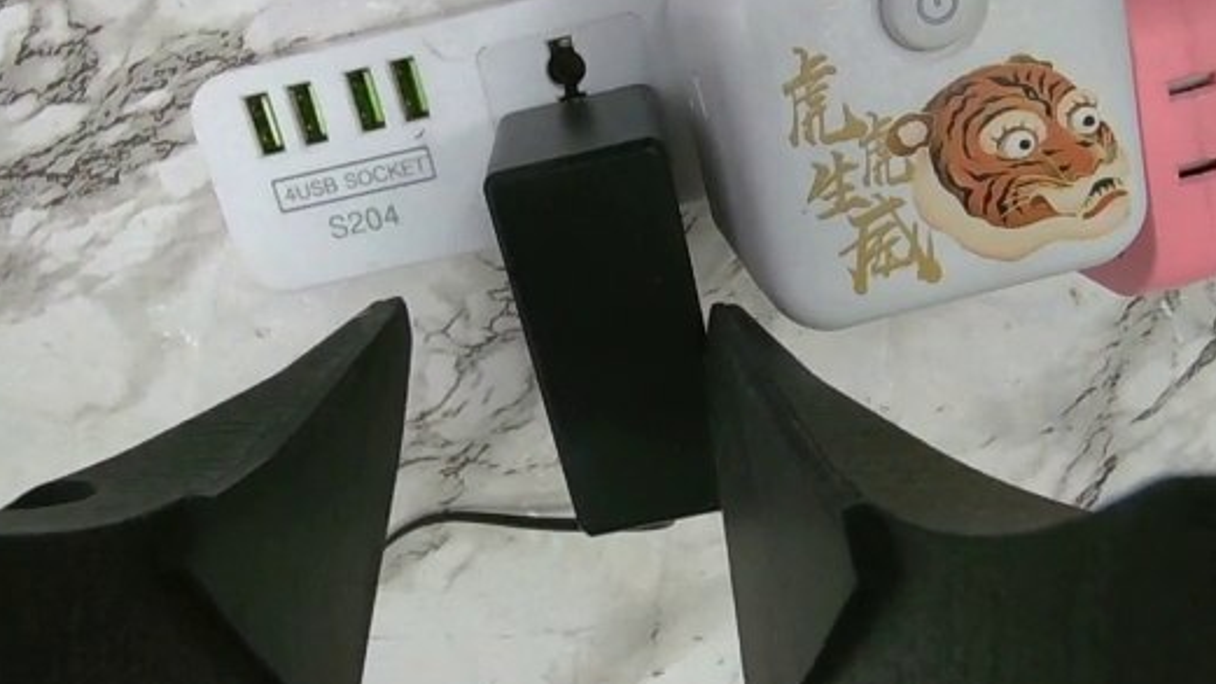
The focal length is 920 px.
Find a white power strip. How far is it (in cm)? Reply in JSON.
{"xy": [348, 150], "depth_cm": 22.1}
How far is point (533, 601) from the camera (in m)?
0.244
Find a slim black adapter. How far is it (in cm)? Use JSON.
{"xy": [582, 201], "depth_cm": 14.4}
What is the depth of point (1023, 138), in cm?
12.7
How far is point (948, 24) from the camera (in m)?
0.123
